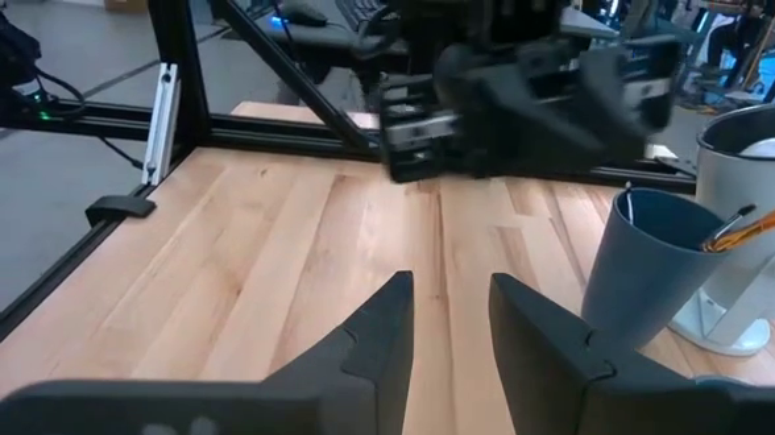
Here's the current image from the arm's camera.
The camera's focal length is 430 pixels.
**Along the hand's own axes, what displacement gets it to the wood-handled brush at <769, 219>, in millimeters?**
right: 226, down: 32, forward: 177

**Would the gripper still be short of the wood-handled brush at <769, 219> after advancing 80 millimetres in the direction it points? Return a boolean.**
True

